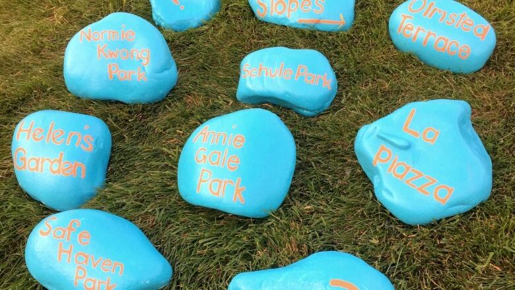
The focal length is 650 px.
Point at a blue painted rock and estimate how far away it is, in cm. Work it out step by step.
Position in the image: (426, 160)
Endpoints: (357, 137), (490, 184)
Span in pixels = √((490 - 357)² + (184 - 137)²) = 141 px
Real span ≈ 25.0 cm
Distance from the camera = focal length · real span / span in pixels = 650 · 25.0 / 141 = 115.2 cm
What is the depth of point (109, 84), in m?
1.303
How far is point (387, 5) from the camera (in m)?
1.424
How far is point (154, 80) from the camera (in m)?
1.305
